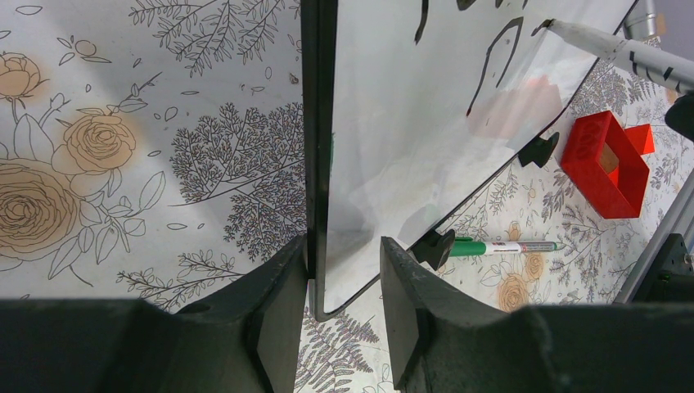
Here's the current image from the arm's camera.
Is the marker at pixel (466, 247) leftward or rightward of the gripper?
Right!
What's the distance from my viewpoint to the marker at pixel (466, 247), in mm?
Close to 260 mm.
